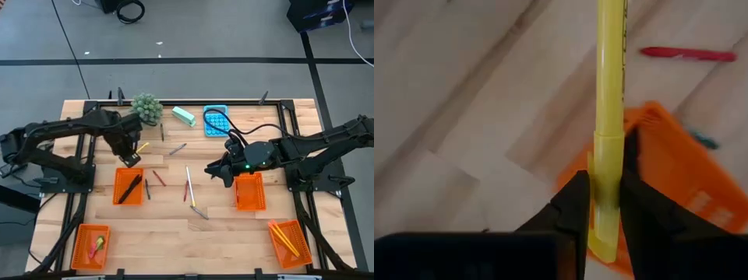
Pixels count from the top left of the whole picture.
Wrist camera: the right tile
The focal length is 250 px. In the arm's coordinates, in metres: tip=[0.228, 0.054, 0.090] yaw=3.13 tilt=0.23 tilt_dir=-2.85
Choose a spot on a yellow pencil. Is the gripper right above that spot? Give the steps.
Yellow pencil: at (611, 92)
Where the gripper would land: (569, 130)
Offset right in the picture ~ -0.004 m
Offset up in the picture ~ 0.042 m
Picture right, in the arm's axes = (cos(yaw), sin(yaw)) = (cos(3.13), sin(3.13)) = (-1.000, 0.012)
Picture up, in the arm's axes = (-sin(yaw), cos(yaw)) = (-0.012, -1.000)
Move = offset right * picture right + offset up * picture up = -0.004 * (-1.000, 0.012) + 0.042 * (-0.012, -1.000) = (0.003, -0.042) m
Goal = tip + move = (0.228, 0.054) + (0.003, -0.042) = (0.231, 0.012) m
Distance to move = sqrt(0.003**2 + (-0.042)**2) = 0.042 m
Lined up (within 0.02 m)? 0.042 >= 0.02, so no
